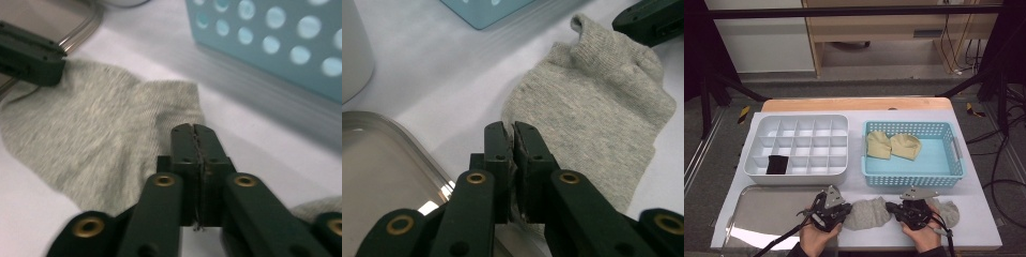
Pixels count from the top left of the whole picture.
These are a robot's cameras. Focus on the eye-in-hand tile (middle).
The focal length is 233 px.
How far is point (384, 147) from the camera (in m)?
0.116
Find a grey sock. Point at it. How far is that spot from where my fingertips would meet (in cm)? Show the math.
Where the fingertips would meet: at (504, 143), depth: about 11.4 cm
Grey sock: at (589, 107), depth: about 12.0 cm
Forward = object depth - fingertip depth = 12.0 - 11.4 = 0.6 cm
Right of the fingertips: about 4.5 cm
Down from the fingertips: about -1.8 cm
Straight-line distance = sqrt(forward^2 + right^2 + down^2) = sqrt(0.6^2 + 4.5^2 + (-1.8)^2) = 4.9 cm
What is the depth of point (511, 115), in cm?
11.4
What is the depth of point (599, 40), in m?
0.122
